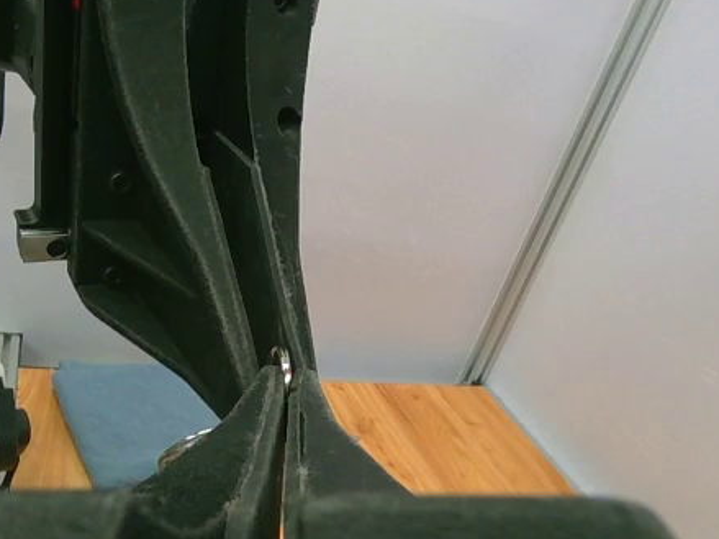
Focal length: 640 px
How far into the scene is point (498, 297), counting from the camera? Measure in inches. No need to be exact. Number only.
42

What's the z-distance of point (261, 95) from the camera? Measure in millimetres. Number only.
172

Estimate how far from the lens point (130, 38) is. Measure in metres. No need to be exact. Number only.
0.15

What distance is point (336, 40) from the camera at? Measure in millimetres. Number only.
771

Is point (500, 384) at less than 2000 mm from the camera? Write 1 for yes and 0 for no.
1

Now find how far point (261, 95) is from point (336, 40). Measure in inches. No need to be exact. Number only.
25

